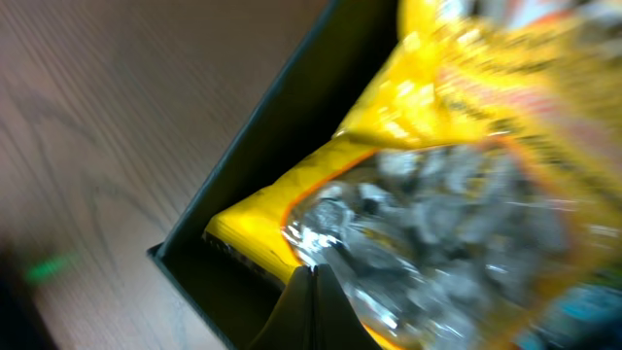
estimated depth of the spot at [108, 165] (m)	0.235
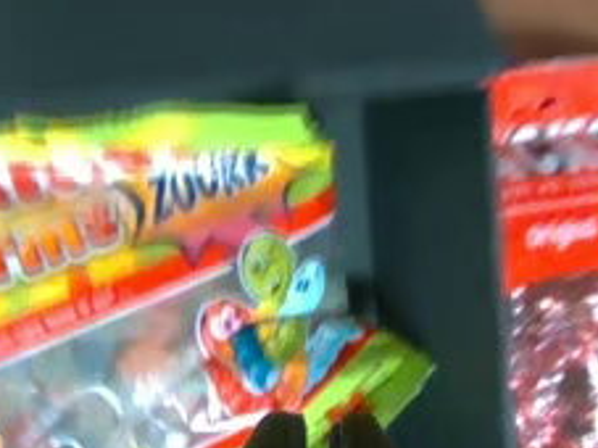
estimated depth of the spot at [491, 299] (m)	0.237
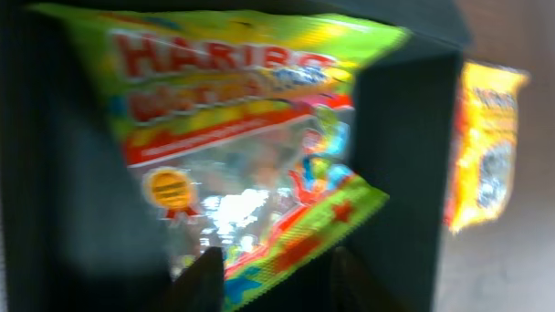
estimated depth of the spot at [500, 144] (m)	0.317
